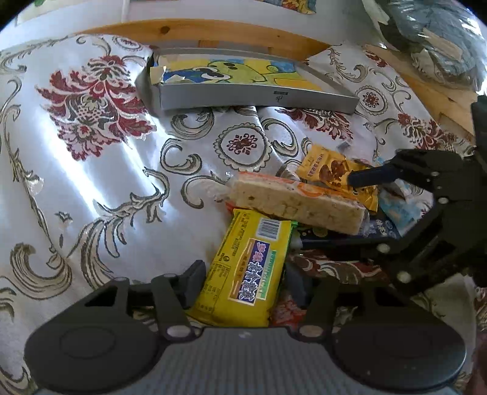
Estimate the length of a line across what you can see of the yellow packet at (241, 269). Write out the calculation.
Physical span ≈ 4.8 cm
Edge pixels: (212, 262), (279, 280)
Span in pixels = √((279 - 212)² + (280 - 262)²) = 69 px
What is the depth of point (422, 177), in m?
0.150
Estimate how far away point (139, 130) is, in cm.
23.0
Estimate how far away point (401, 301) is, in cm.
6.6
